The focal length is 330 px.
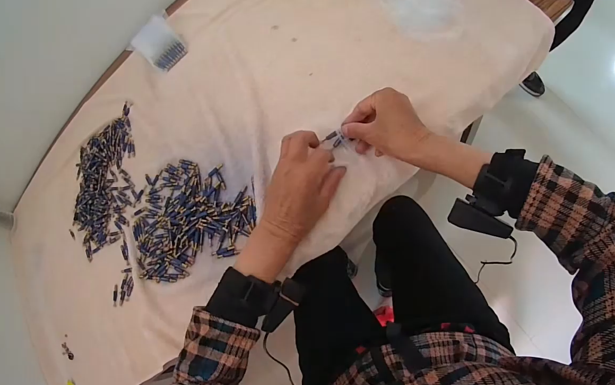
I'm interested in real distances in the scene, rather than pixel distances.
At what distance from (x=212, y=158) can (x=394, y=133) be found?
281mm

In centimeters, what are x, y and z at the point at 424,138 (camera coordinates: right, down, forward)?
(11.8, -5.5, 31.4)

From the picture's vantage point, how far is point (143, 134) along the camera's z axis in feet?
1.83

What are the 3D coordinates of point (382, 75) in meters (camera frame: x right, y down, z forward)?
(0.104, -0.163, 0.428)

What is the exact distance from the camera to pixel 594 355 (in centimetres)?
15.0

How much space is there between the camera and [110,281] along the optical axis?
49.6 centimetres

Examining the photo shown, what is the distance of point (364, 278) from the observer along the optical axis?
42.91 inches

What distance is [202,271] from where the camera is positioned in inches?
17.34

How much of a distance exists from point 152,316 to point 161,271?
0.07 meters

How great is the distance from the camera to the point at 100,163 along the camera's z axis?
567 millimetres

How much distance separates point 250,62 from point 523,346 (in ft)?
4.04

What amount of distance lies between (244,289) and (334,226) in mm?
137

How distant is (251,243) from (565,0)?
0.67 metres

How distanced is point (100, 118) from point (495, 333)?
0.94 meters

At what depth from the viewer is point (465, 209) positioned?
12.44 inches

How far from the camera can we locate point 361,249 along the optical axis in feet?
3.68

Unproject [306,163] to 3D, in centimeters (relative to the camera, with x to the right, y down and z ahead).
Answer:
(-0.1, -3.1, 35.6)

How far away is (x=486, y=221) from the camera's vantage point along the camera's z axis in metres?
0.30
